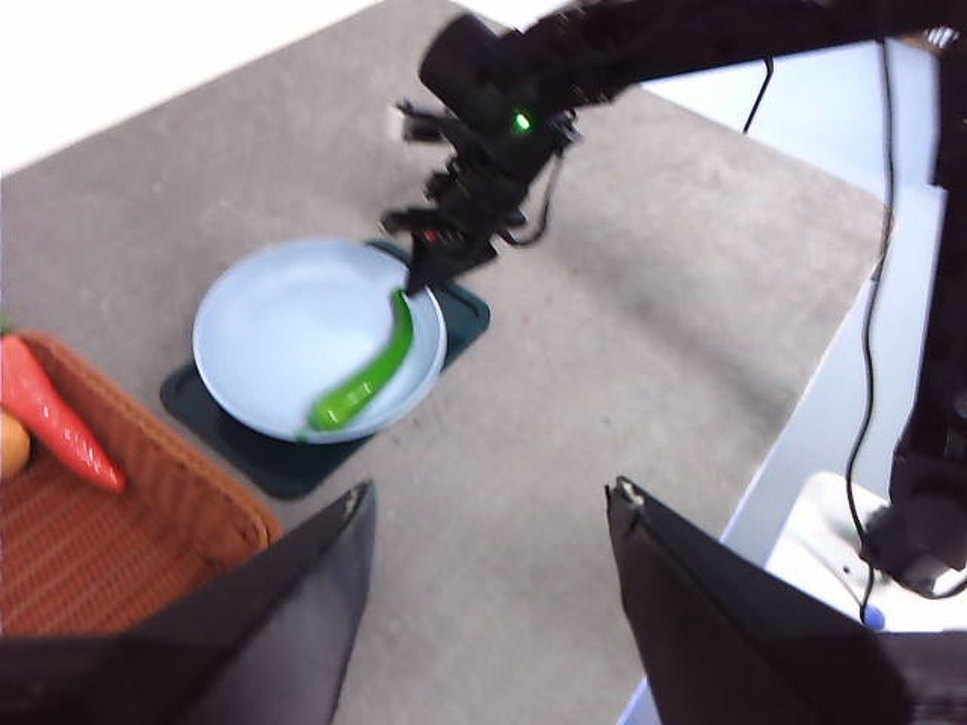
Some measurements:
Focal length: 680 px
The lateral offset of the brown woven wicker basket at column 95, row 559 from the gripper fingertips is 0.271 meters to the left.
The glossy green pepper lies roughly 0.441 meters from the fingertips.
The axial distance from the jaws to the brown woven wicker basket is 0.277 meters.
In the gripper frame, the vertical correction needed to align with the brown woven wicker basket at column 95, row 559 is 0.217 meters down.
